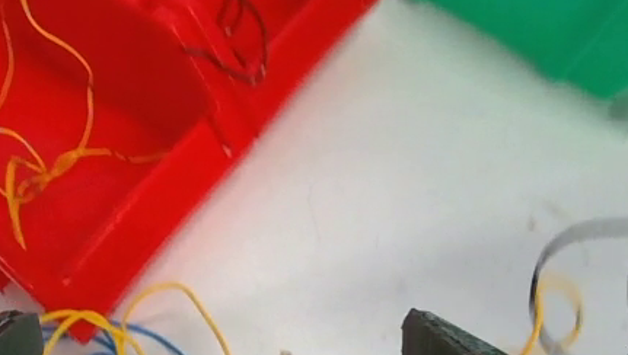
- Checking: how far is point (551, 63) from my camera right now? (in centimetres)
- 37.4 cm
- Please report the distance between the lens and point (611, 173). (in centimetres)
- 35.0 cm
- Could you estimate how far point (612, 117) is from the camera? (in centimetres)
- 37.1 cm
